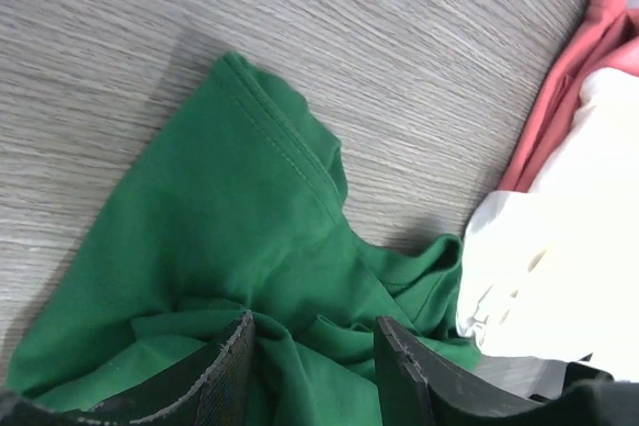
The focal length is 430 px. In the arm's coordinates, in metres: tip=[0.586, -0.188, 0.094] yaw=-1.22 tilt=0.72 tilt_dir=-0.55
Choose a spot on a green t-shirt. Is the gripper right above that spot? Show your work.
Green t-shirt: at (227, 231)
Where the gripper would land: (255, 268)
Error right in the picture ≈ -0.010 m
Error up in the picture ≈ 0.020 m
Picture right, in the arm's axes = (cos(yaw), sin(yaw)) = (cos(-1.22), sin(-1.22)) = (0.344, -0.939)
Picture up, in the arm's axes = (-sin(yaw), cos(yaw)) = (0.939, 0.344)
Move = error right · picture right + error up · picture up = -0.010 · (0.344, -0.939) + 0.020 · (0.939, 0.344) = (0.015, 0.016) m
New position = tip + move = (0.586, -0.188) + (0.015, 0.016) = (0.601, -0.172) m
Distance to move = √(0.015² + 0.016²) = 0.022 m
Lined up (within 0.02 m)? 0.022 ≥ 0.02, so no
